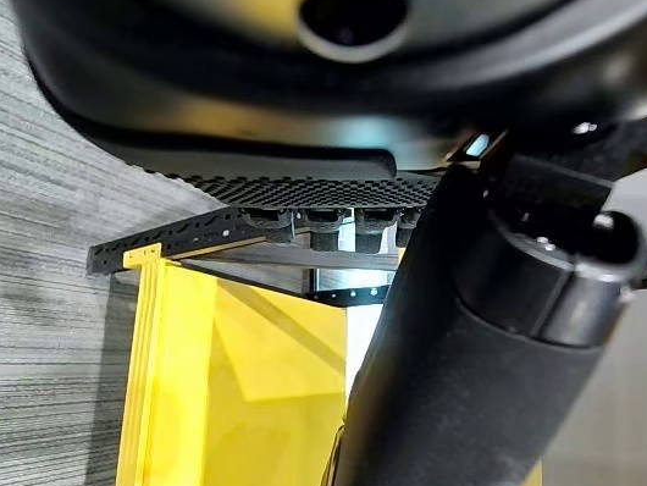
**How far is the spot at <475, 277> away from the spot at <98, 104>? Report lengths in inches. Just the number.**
2.5

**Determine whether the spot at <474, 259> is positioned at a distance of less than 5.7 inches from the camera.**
Yes.

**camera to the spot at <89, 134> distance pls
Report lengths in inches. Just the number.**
2.4

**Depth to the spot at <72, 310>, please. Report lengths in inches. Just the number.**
22.9

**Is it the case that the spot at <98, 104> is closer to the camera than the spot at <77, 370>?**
Yes.

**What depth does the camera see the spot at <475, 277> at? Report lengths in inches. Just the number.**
2.5

